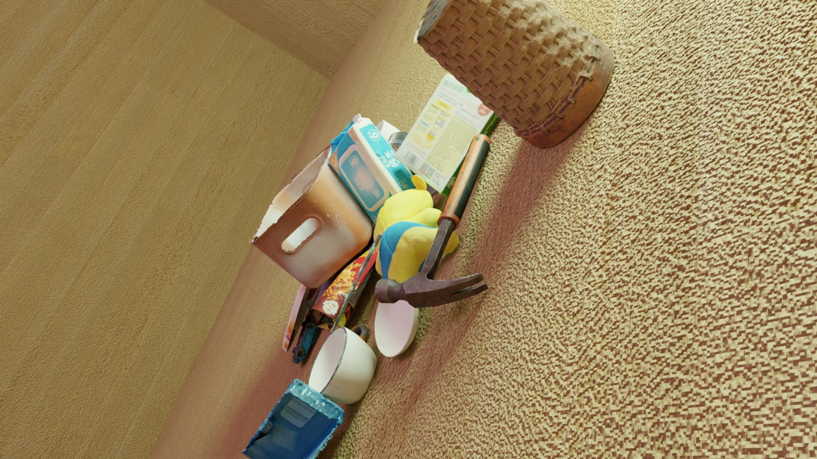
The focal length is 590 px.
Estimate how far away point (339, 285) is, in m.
1.033
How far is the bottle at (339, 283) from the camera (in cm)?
118.5
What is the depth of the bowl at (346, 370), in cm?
88.4
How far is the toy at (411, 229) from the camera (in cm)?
91.9
